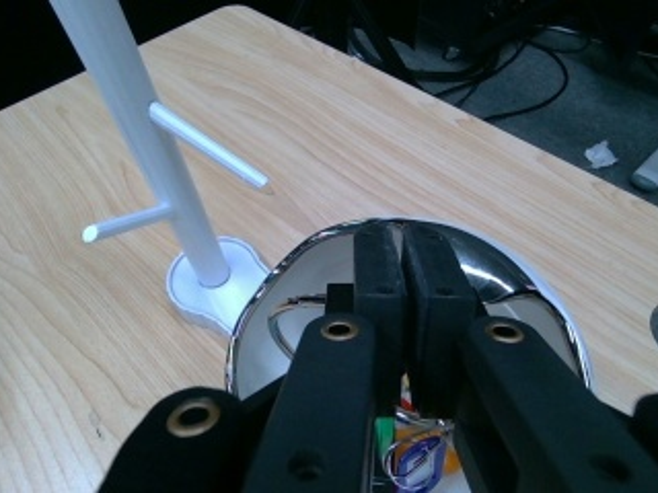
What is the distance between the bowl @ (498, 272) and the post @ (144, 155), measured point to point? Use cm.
Close to 15 cm.

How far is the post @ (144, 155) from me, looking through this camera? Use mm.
198 mm.

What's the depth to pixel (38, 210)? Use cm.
About 35 cm from the camera.

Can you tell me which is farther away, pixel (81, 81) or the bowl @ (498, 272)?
That's pixel (81, 81).

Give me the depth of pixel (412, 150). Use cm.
The camera is 36 cm from pixel (412, 150).

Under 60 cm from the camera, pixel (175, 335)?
yes

